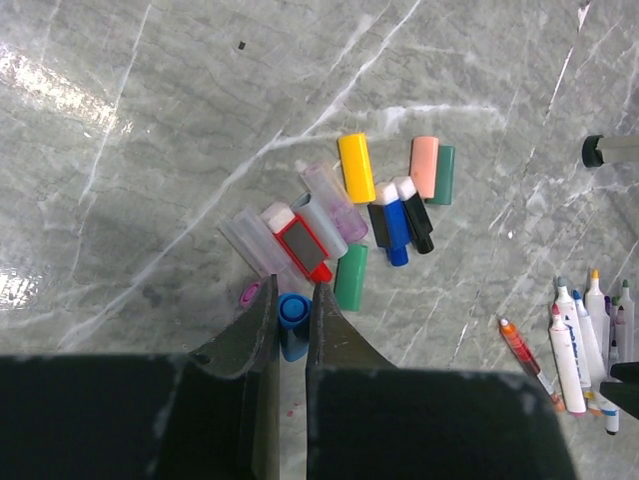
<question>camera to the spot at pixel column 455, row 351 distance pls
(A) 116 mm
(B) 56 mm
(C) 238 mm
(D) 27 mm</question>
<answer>C</answer>
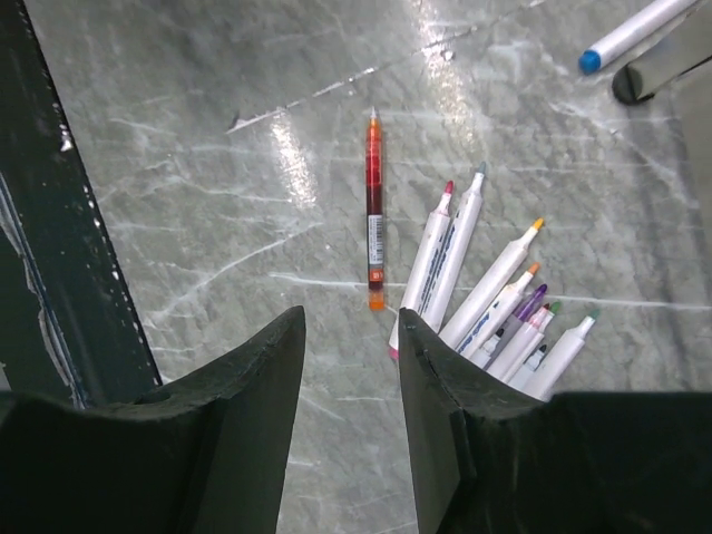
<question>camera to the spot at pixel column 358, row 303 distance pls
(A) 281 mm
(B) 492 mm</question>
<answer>A</answer>
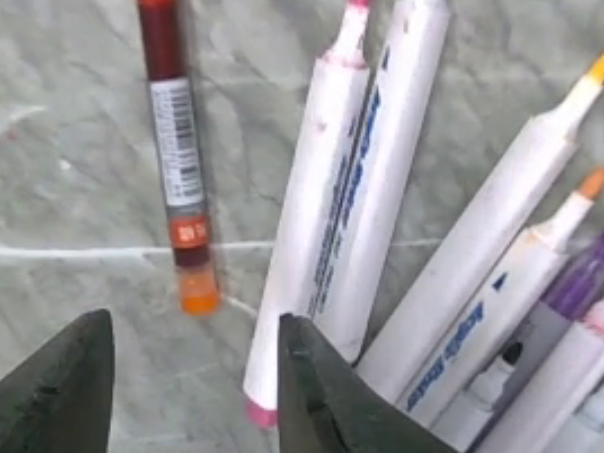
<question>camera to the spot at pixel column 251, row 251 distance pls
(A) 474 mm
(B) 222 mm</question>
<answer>B</answer>
